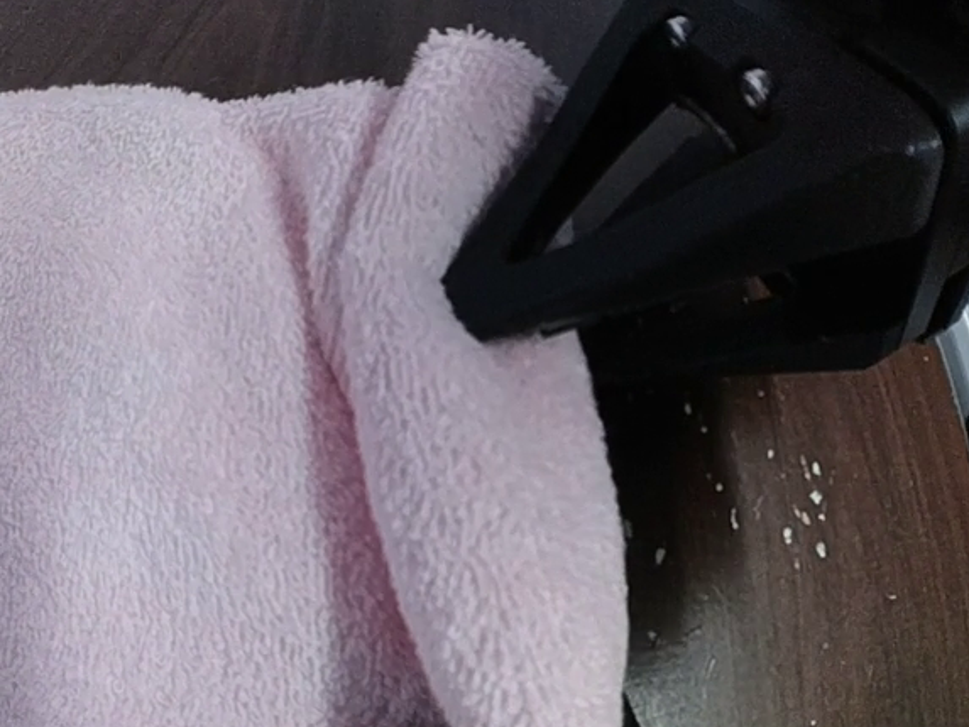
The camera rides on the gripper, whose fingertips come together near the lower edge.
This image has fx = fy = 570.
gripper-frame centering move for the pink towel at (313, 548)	Left: 4.1 cm; up: 3.1 cm.
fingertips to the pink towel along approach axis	0.5 cm.
